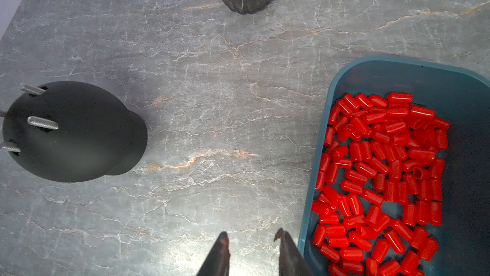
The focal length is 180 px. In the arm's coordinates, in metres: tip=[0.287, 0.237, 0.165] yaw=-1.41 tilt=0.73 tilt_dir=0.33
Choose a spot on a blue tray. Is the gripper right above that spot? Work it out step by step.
Blue tray: pixel (467, 272)
Going straight down, the gripper lands at: (270, 212)
Gap right in the picture ≈ 0.186 m
Gap up in the picture ≈ -0.043 m
Picture right, in the arm's axes = (cos(yaw), sin(yaw)) = (cos(-1.41), sin(-1.41)) = (0.160, -0.987)
Picture up, in the arm's axes = (-sin(yaw), cos(yaw)) = (0.987, 0.160)
Move = gap right × picture right + gap up × picture up = 0.186 × (0.160, -0.987) + (-0.043) × (0.987, 0.160) = (-0.013, -0.190) m
New position = tip + move = (0.287, 0.237) + (-0.013, -0.190) = (0.274, 0.047) m
Length of the move = √((-0.013)² + (-0.190)²) = 0.190 m
Lined up (within 0.02 m)? 0.190 ≥ 0.02, so no
